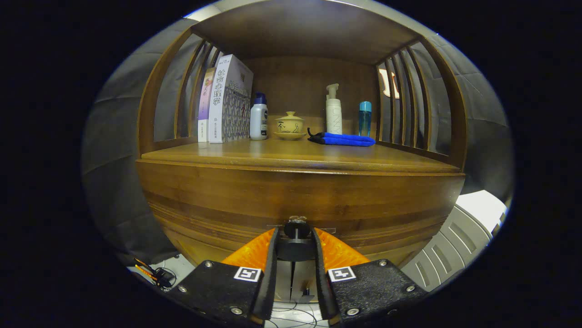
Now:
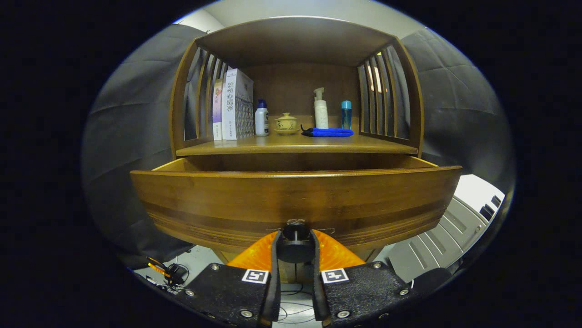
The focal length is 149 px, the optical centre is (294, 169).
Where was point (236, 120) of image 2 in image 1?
[223, 118]
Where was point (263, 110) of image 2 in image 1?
[262, 106]
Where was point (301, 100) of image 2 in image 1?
[309, 99]
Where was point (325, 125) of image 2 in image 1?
[339, 131]
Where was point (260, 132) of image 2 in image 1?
[255, 134]
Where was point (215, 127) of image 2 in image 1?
[200, 126]
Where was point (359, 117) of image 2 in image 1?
[378, 123]
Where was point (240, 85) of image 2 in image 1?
[235, 75]
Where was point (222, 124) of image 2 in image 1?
[208, 121]
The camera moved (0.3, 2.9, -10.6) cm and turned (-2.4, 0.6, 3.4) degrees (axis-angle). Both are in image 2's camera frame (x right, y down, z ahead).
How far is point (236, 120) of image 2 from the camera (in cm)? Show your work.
Match in image 1: (223, 118)
Lens distortion: too large to triangulate
Estimated depth ≈ 36.2 cm
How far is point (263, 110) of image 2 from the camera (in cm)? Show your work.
Match in image 1: (262, 106)
Lens distortion: too large to triangulate
Estimated depth ≈ 41.9 cm
